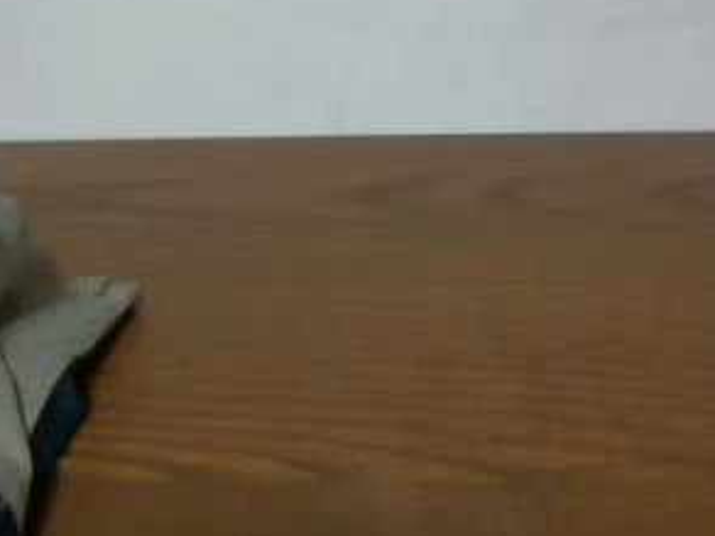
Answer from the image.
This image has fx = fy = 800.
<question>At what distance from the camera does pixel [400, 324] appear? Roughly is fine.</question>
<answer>41 centimetres</answer>
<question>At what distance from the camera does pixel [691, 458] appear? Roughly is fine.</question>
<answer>32 centimetres</answer>
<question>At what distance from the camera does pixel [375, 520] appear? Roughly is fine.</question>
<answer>31 centimetres</answer>
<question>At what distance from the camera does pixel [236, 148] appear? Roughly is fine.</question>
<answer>61 centimetres</answer>
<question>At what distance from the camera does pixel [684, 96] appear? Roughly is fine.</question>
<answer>58 centimetres</answer>
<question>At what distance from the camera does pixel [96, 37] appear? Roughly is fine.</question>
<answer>59 centimetres</answer>
